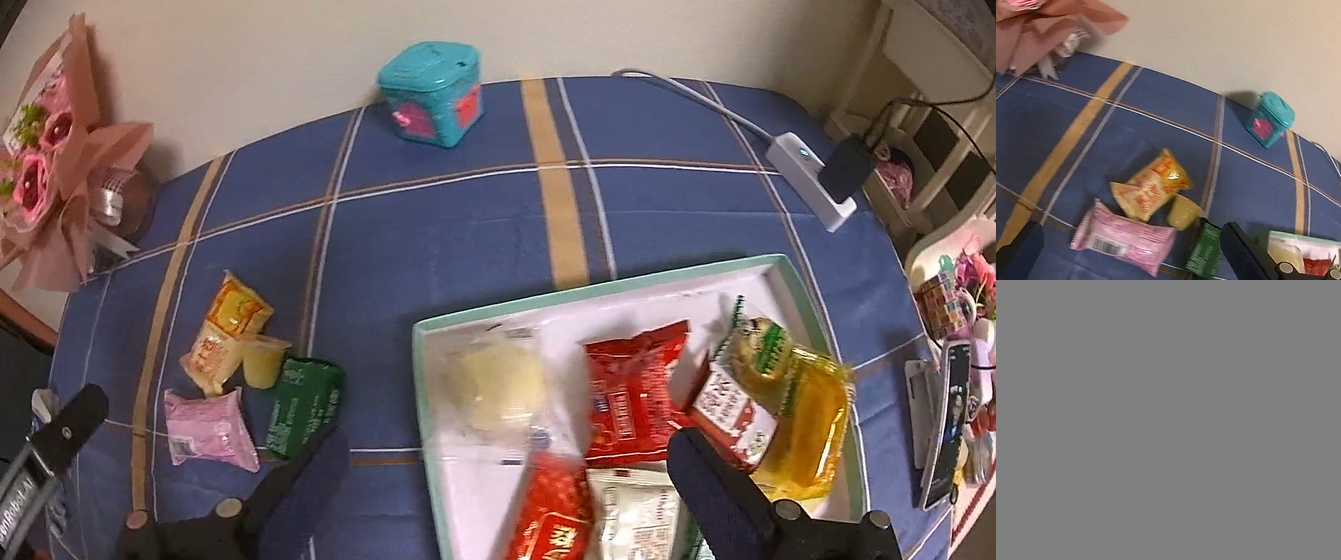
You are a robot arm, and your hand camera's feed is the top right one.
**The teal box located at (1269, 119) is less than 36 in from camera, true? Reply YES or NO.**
YES.

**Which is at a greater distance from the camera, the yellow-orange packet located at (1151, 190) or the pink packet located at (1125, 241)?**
It would be the yellow-orange packet.

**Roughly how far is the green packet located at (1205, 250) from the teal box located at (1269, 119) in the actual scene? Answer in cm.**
My estimate is 27.3 cm.

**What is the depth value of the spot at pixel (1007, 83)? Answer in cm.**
I'd say 33.9 cm.

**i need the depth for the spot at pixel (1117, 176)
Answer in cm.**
Somewhere near 28.2 cm.

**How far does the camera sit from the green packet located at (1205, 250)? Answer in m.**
I'd say 0.226 m.

